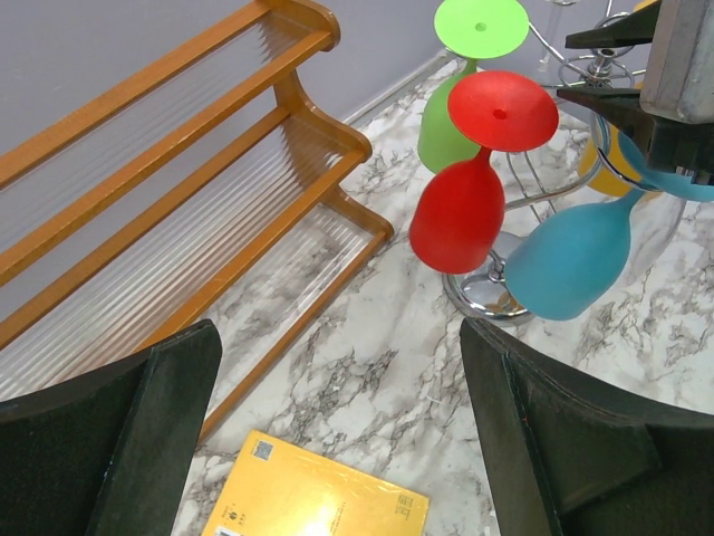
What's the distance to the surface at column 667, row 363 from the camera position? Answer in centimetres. Roughly 55.2 cm.
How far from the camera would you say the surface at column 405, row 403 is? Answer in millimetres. I'd estimate 533 mm.
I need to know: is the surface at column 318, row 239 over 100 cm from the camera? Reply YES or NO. NO
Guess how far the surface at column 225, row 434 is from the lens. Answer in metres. The camera is 0.517 m from the surface at column 225, row 434.
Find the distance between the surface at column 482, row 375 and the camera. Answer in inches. The camera is 5.0 in from the surface at column 482, row 375.
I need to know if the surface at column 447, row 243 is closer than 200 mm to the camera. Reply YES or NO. NO
